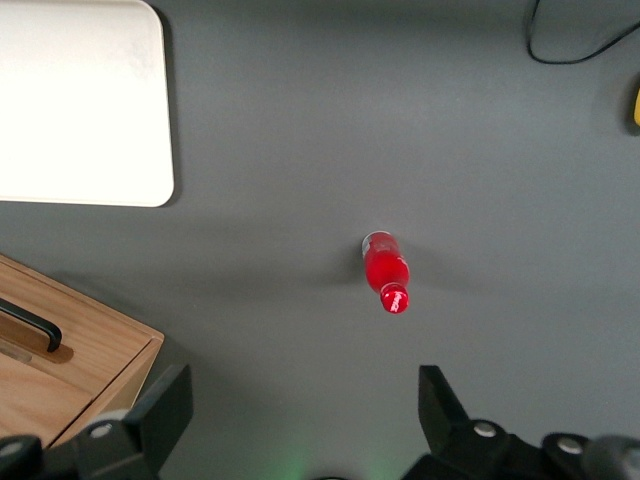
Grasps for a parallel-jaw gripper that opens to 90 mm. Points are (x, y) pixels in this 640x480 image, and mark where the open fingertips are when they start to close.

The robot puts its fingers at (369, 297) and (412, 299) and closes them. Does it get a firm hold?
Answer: Yes

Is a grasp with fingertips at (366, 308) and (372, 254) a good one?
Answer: No

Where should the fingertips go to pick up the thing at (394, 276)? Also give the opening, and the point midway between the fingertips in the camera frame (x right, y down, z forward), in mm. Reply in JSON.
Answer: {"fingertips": [[362, 288], [420, 287]], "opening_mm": 63, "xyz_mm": [73, 52, 420]}

